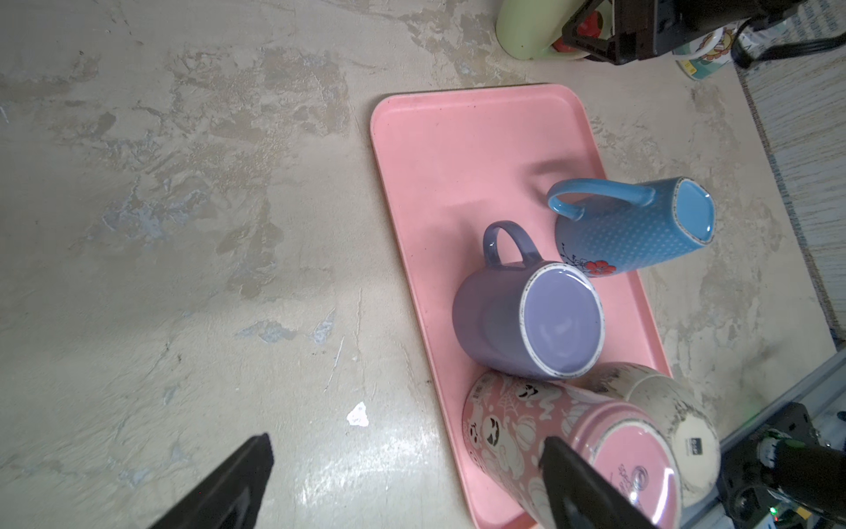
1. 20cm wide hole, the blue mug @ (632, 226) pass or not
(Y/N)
Y
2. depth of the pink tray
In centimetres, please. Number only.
31.1
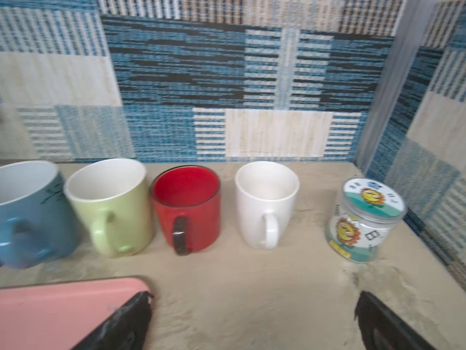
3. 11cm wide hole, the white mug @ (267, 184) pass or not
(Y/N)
Y
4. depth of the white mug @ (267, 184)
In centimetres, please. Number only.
31.2
